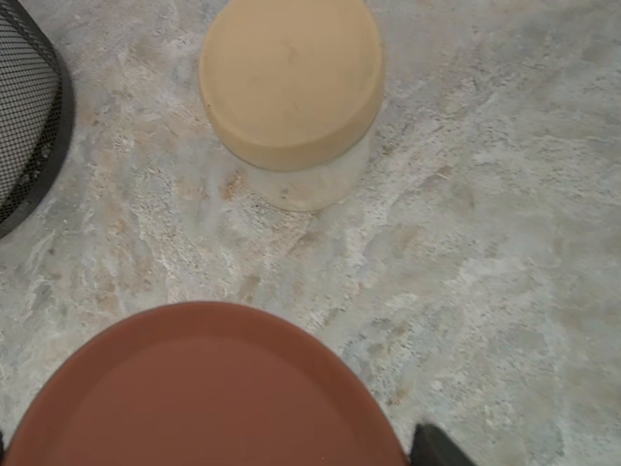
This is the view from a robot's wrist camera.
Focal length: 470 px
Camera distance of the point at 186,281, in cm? About 30.0 cm.
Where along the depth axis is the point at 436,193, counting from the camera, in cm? About 30.3 cm.
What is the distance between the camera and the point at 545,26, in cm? About 32.0 cm.
